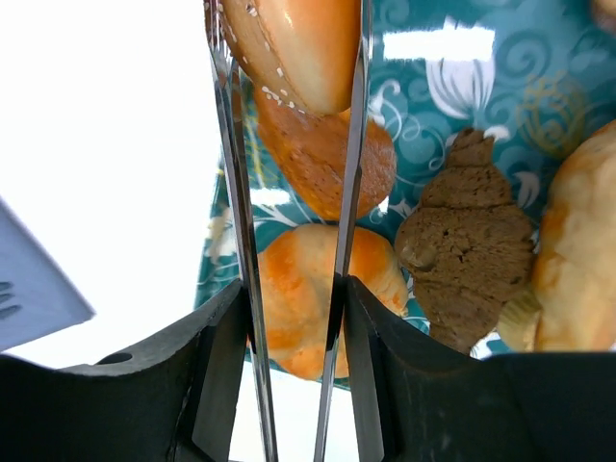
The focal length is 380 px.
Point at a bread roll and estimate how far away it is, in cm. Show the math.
Location: (294, 47)
Edge pixels: (235, 57), (355, 57)
Apparent size = 355 - 235 = 120 px
Real size ≈ 3.5 cm
Depth = focal length × real size / apparent size = 380 × 3.5 / 120 = 11.1 cm
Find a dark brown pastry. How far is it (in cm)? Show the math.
Location: (465, 244)
Edge pixels: (417, 209), (528, 280)
Apparent size = √((528 - 417)² + (280 - 209)²) = 132 px
Real size ≈ 6.3 cm
Depth = focal length × real size / apparent size = 380 × 6.3 / 132 = 18.1 cm
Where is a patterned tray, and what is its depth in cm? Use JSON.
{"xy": [516, 69], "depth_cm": 19.0}
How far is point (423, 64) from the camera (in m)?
0.193
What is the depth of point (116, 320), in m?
0.298
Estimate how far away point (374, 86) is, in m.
0.200
